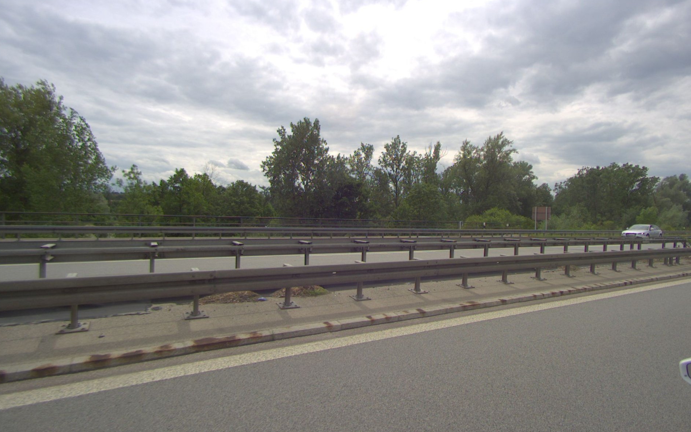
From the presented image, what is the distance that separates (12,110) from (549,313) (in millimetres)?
61607

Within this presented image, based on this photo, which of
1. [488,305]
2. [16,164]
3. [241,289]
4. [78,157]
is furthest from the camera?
[16,164]

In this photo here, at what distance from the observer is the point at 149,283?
4329mm

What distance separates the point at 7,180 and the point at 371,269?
60433mm

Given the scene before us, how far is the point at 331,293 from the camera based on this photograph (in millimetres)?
6344

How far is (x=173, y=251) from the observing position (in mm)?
6153

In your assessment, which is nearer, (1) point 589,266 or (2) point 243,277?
(2) point 243,277

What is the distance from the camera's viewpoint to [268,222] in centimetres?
2125

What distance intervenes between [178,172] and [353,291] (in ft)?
237

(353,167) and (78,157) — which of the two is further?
(353,167)

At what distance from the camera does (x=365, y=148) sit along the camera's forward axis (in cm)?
7059

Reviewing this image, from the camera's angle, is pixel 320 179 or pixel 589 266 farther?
pixel 320 179

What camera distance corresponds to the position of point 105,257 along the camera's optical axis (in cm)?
565

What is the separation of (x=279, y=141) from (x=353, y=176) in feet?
43.1

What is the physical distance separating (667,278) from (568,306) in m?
6.51

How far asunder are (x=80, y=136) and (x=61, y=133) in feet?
8.48

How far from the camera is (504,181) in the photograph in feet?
227

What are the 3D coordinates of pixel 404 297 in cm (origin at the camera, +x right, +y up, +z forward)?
(106, -140, 641)

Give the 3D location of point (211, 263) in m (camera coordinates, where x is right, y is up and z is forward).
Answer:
(-3.29, -1.12, 8.85)

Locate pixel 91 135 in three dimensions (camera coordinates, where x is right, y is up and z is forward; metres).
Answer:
(-31.19, 9.54, 44.56)

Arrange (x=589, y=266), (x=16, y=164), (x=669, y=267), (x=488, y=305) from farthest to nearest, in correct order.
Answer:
(x=16, y=164) → (x=669, y=267) → (x=589, y=266) → (x=488, y=305)

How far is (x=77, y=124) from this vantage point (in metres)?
42.7

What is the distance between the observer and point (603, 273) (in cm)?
1010
